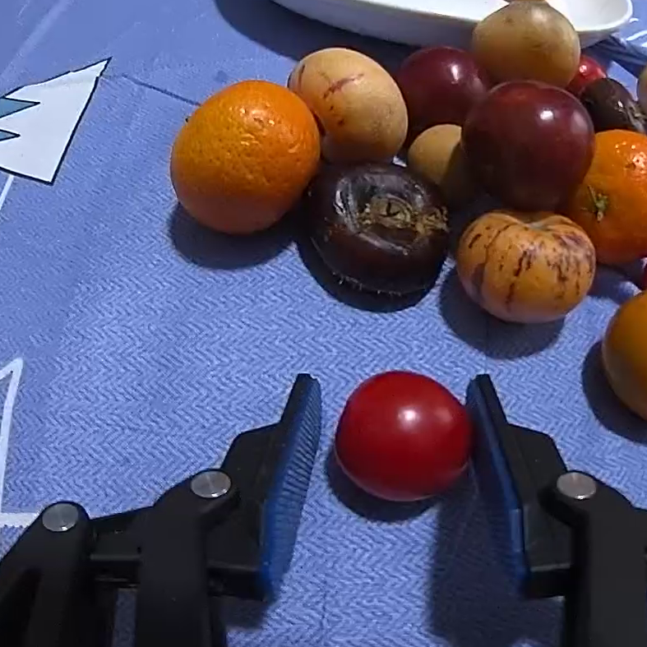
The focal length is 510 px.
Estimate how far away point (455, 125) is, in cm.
17.0
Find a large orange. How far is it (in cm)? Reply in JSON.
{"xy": [245, 153], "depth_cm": 13.0}
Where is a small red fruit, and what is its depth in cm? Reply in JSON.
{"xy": [405, 431], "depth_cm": 10.0}
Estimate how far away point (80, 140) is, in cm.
17.6
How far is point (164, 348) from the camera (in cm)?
13.1
